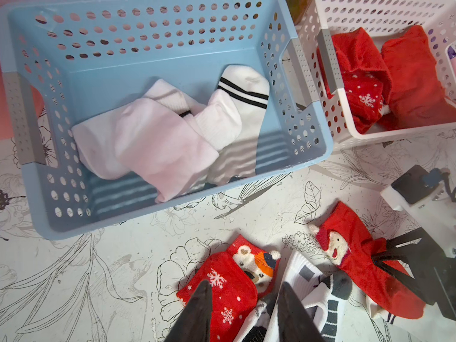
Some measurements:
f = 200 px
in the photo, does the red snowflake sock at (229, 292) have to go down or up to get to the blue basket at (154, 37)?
up
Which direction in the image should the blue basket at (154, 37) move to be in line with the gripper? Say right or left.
right
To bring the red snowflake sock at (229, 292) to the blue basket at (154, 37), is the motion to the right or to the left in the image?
left
